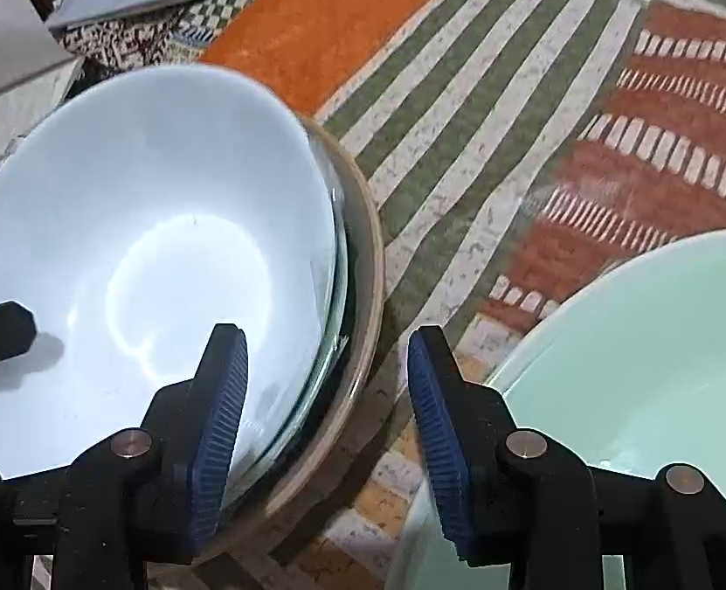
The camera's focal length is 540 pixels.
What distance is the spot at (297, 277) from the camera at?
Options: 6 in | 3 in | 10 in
6 in
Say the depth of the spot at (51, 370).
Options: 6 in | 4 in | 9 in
6 in
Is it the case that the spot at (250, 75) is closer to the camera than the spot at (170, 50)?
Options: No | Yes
Yes
